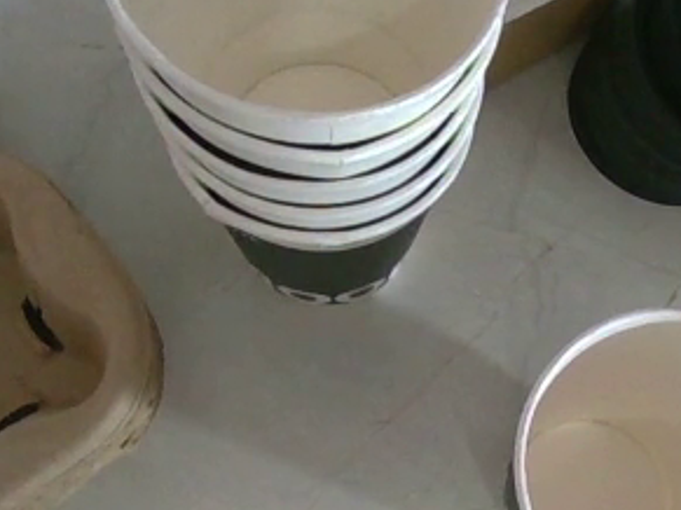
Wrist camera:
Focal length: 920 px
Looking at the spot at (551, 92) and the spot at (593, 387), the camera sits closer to the spot at (593, 387).
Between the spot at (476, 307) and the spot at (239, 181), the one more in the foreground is the spot at (239, 181).
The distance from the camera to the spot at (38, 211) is 0.28 meters.
